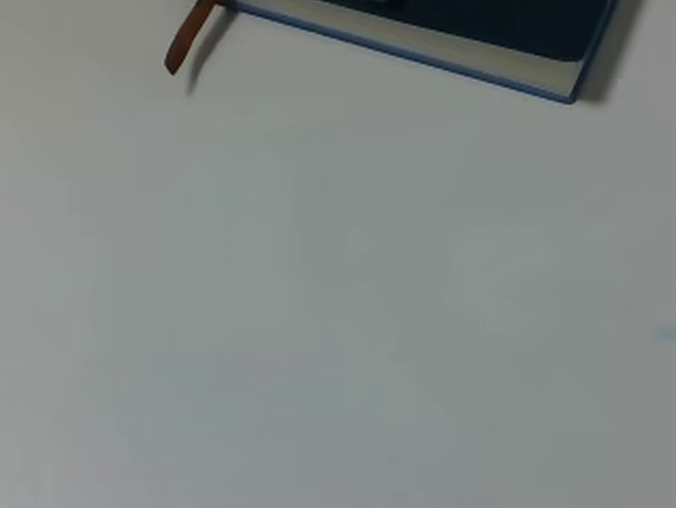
Input: The surface at (135, 425) — depth?
A) 0.67 m
B) 0.23 m
C) 0.39 m
Output: C
Input: From this vantage point, how far off is the surface at (538, 387)?
A) 0.39 m
B) 0.67 m
Output: A
Input: Estimate how far the surface at (131, 22) lies from the surface at (82, 240) in the physical scene.
A) 0.10 m
B) 0.19 m
C) 0.38 m
D) 0.74 m
Output: A
Input: When you look at this photo, can you tell me which of the two, the surface at (544, 366) or the surface at (131, 22), is positioned farther away from the camera that took it?
A) the surface at (544, 366)
B) the surface at (131, 22)
Output: B
Input: Can you tell how far the surface at (82, 240) is from the camera?
A) 0.87 m
B) 0.44 m
Output: B
Input: From the surface at (252, 163), how far is the surface at (544, 366)?
A) 0.28 m
B) 0.08 m
C) 0.19 m
D) 0.13 m
Output: D
Input: Let me check the distance from the surface at (295, 180) to the surface at (538, 387).
A) 0.07 m
B) 0.11 m
Output: B
